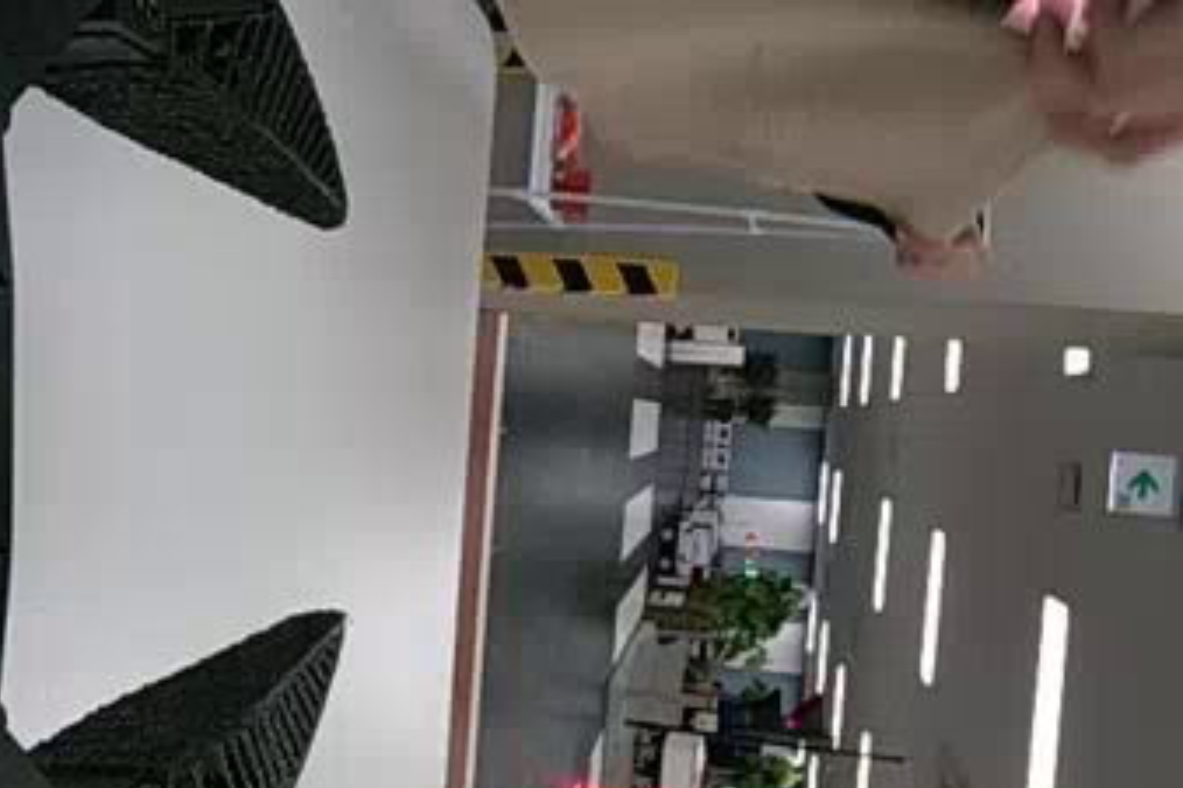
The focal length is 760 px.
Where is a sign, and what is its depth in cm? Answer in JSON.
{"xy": [1146, 474], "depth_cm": 285.2}
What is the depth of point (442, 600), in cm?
59.7
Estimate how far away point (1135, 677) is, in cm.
310.2
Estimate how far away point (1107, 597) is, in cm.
340.3
